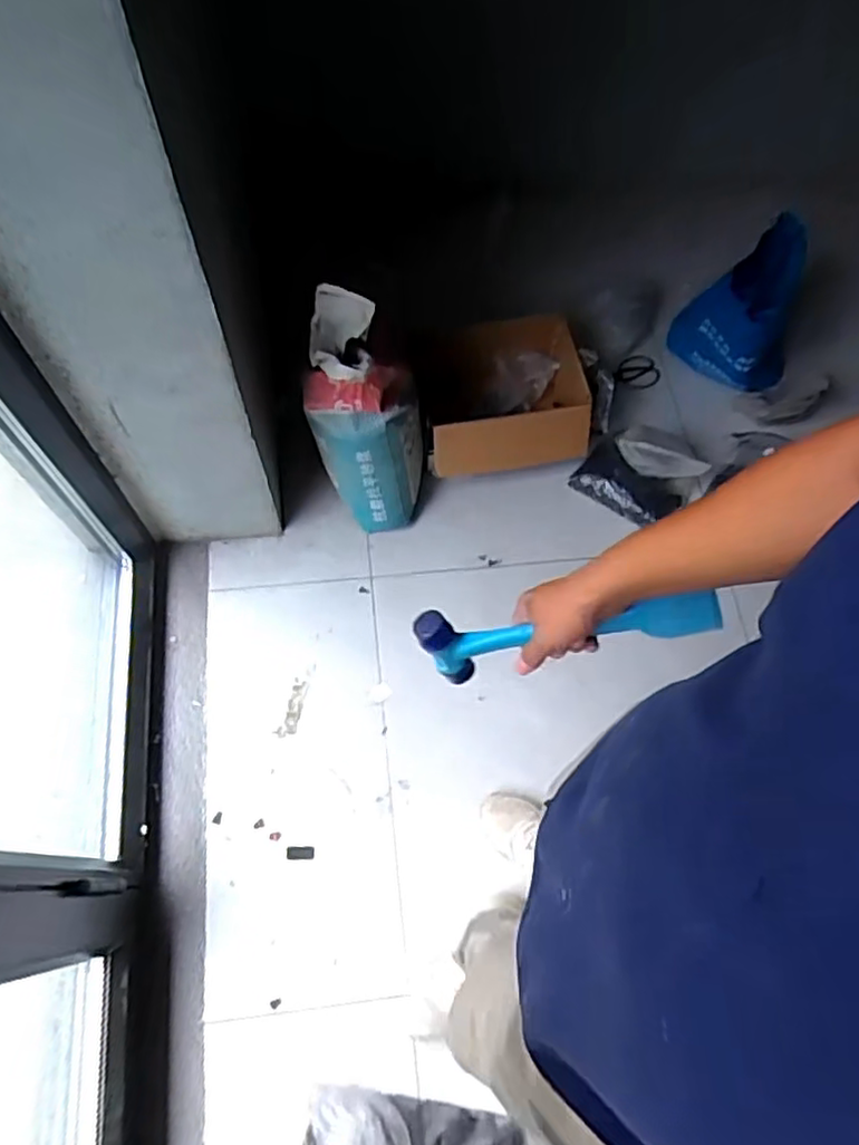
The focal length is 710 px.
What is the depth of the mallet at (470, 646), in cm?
70.4
